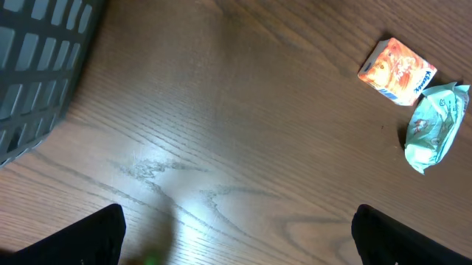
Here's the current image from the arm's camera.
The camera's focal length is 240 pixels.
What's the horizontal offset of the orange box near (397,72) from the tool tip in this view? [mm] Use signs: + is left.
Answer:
-188
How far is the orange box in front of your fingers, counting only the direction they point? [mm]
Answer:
212
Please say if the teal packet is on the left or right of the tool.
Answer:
right
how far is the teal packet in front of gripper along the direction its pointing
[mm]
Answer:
214
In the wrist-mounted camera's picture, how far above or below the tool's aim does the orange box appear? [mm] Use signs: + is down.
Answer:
-13
